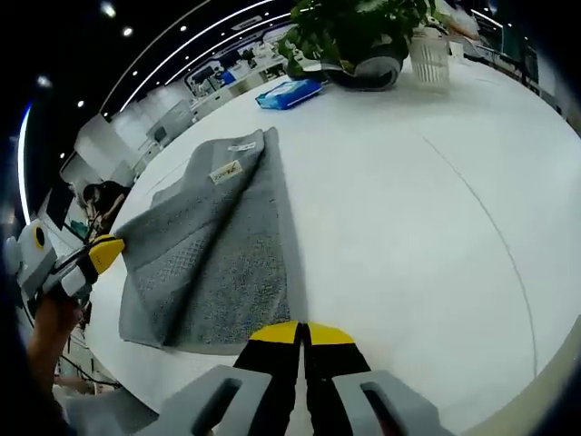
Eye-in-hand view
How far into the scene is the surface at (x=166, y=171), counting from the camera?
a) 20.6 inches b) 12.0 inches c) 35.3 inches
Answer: a
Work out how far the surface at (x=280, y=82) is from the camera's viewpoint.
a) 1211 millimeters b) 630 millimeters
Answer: b
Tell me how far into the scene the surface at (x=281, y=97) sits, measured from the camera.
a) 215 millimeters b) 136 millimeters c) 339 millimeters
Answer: c
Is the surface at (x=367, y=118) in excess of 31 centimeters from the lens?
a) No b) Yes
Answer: a
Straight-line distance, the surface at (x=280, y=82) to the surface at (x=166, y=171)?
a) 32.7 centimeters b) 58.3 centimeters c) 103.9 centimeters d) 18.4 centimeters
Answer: b
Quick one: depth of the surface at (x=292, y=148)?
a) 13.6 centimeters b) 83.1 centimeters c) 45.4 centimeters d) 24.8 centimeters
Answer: d
